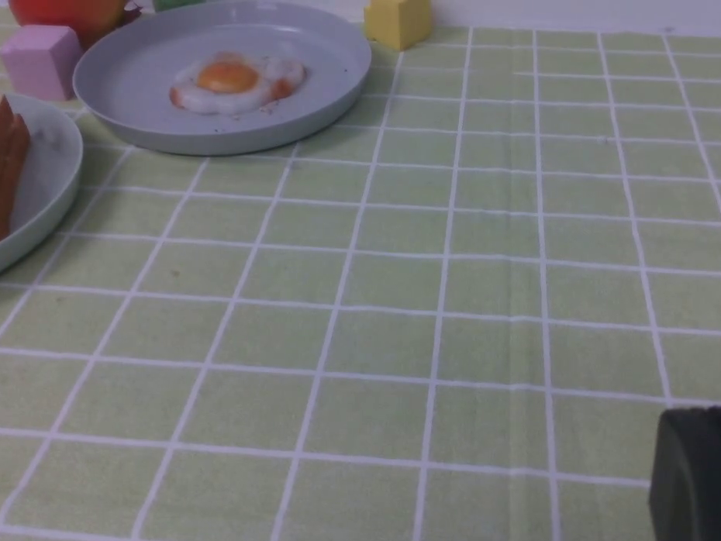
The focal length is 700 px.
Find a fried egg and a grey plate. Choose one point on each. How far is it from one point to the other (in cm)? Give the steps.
Fried egg: pixel (228, 84), depth ~ 45.4 cm
Grey plate: pixel (128, 68), depth ~ 48.0 cm
Difference in the image plane ~ 7.7 cm
Depth difference = 48.0 - 45.4 = 2.6 cm
Total distance = sqrt(difference in the image plane**2 + depth difference**2) = sqrt(7.7**2 + 2.6**2) = 8.1 cm
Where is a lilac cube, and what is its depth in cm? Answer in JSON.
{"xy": [42, 51], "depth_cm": 43.7}
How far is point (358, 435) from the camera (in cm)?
27.3
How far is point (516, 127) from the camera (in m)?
0.44
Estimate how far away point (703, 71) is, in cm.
48.8
